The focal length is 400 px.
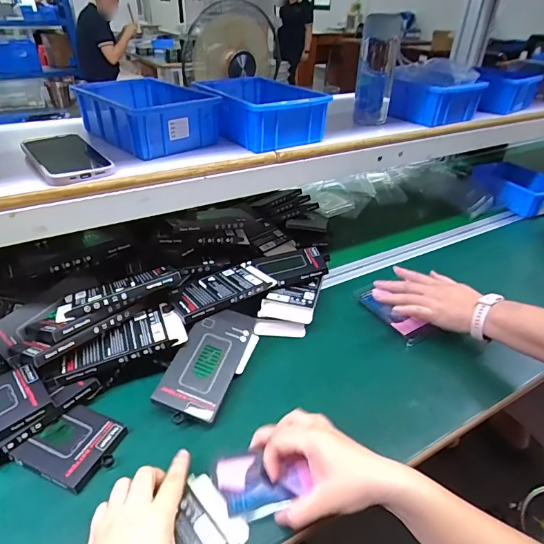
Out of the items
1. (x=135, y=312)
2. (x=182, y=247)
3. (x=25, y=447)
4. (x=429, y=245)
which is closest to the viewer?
(x=25, y=447)

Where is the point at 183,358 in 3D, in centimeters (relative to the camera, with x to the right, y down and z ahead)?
(-11.0, 10.8, 50.0)

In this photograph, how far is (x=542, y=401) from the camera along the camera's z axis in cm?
73.2

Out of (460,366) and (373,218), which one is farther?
(373,218)

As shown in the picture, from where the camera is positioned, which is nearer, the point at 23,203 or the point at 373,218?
the point at 23,203

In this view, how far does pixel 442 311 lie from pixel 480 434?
756mm

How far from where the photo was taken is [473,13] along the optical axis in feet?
3.633

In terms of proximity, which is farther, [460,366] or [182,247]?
[182,247]

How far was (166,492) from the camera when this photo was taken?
36.6 centimetres

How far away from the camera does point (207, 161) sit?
522 millimetres

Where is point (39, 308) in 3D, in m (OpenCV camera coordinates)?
(-0.304, 0.047, 0.524)

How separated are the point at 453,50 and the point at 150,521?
137.3 cm

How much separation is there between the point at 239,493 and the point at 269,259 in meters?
0.358

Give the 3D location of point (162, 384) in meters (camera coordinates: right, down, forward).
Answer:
(-0.130, 0.134, 0.475)

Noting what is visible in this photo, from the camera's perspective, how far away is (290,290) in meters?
0.610

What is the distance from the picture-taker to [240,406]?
487 mm

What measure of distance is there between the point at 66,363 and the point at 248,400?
221 millimetres

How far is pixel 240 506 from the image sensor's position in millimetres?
390

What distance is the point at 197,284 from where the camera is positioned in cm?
59.1

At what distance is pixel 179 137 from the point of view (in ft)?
1.729

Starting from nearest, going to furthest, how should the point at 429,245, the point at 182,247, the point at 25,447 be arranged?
the point at 25,447
the point at 182,247
the point at 429,245

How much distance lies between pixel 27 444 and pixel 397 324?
48.9 centimetres

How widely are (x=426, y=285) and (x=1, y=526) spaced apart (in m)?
0.575
